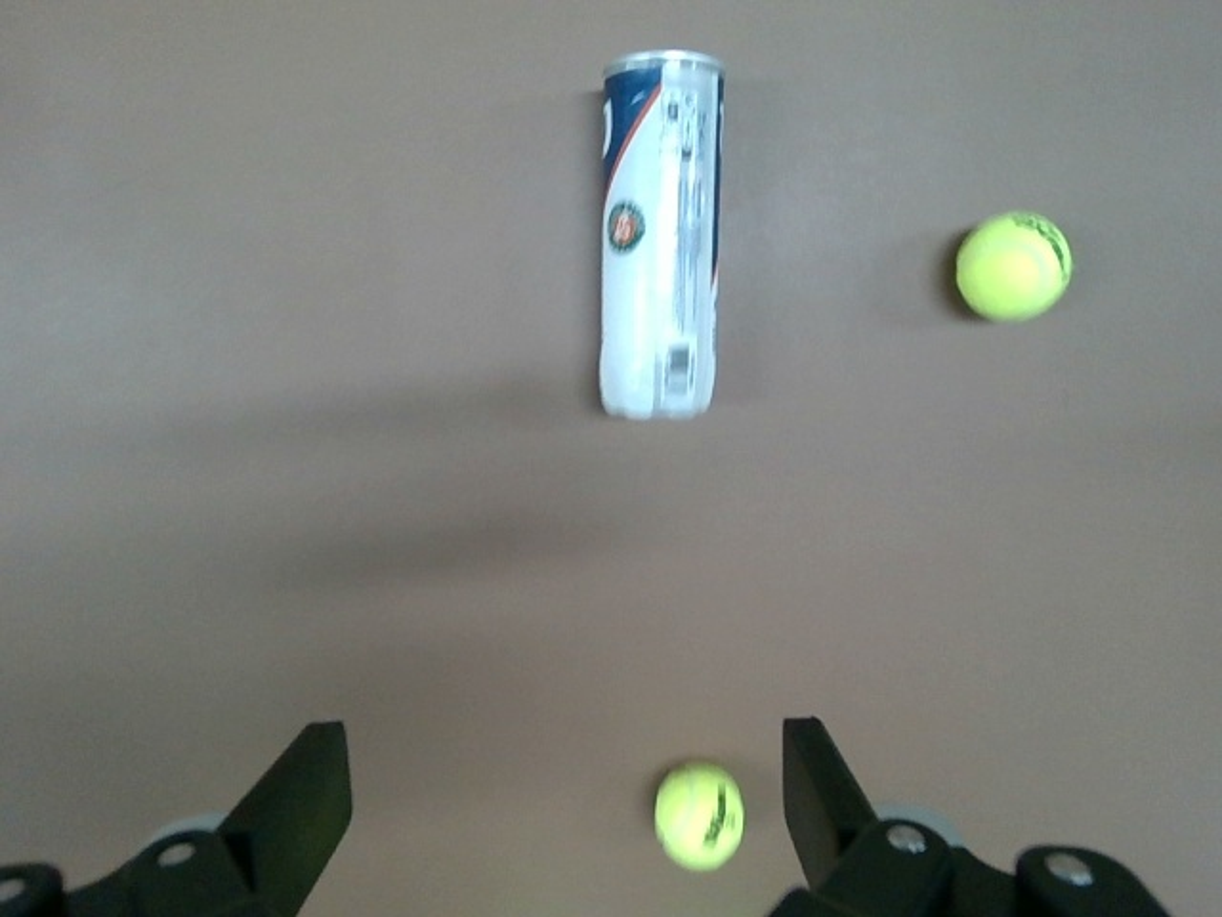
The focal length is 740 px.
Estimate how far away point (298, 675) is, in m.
0.568
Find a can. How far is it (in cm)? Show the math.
Position in the image: (663, 96)
Endpoints: (659, 417), (664, 51)
Apparent span = √((664 − 659)² + (417 − 51)²) = 366 px
Actual span ≈ 21.0 cm
Depth = focal length × actual span / apparent span = 740 × 21.0 / 366 = 42.5 cm
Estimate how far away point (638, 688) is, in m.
0.576
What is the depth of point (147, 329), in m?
0.508
